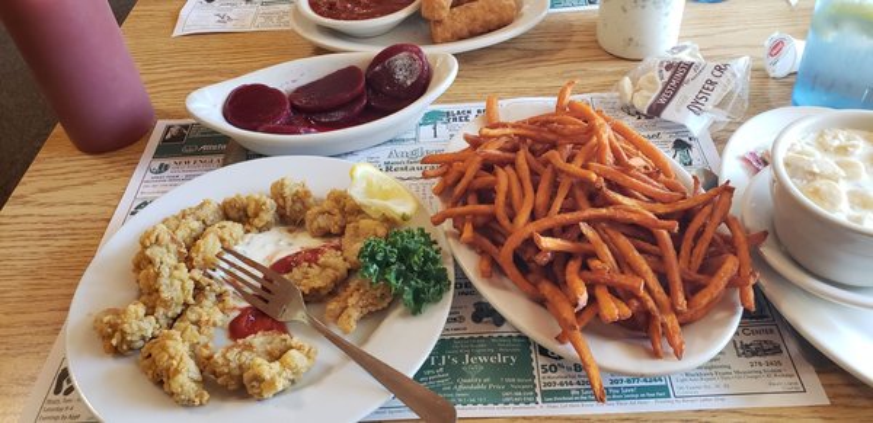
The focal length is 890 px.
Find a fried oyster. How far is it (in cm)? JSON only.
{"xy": [262, 364], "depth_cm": 44.5}
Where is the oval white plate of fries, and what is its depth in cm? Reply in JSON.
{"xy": [598, 335], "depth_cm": 46.1}
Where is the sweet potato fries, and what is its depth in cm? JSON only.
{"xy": [594, 226], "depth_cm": 47.5}
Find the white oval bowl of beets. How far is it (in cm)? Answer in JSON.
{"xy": [325, 99], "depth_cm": 64.1}
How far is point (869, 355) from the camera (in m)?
0.447
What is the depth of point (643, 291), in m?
0.447
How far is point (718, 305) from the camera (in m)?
0.460
